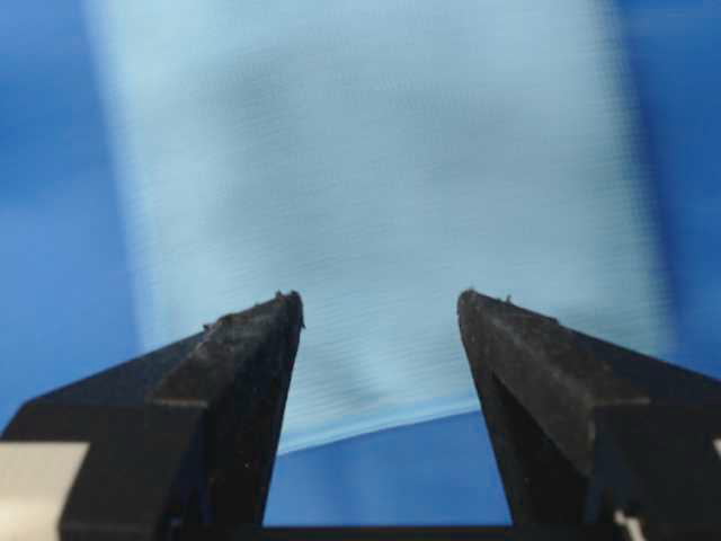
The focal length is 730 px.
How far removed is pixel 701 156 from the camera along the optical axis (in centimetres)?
20.0

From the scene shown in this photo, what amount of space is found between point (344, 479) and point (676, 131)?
5.44 inches

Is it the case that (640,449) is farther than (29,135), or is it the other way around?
(29,135)

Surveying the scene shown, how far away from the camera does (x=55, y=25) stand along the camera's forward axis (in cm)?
23.5

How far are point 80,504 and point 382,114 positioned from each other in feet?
0.545

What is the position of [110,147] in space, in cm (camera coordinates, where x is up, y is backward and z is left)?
(4.3, -23.2, 7.8)

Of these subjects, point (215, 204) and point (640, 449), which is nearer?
point (640, 449)

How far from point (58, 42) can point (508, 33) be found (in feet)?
0.467

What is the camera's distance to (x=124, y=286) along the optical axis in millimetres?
230

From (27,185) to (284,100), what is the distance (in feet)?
0.293

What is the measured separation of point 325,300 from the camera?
0.717 ft

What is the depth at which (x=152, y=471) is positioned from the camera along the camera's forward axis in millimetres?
70

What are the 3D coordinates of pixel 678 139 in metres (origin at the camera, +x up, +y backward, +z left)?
(0.039, -0.201, -0.089)

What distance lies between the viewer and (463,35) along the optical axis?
210mm

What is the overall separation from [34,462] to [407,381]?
0.496 feet

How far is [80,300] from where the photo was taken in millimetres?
232

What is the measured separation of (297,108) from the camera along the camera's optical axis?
219 mm

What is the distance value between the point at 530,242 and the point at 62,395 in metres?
0.150

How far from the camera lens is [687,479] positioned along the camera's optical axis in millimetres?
70

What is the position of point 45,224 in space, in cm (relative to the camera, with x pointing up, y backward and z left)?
(1.8, -23.5, 10.0)
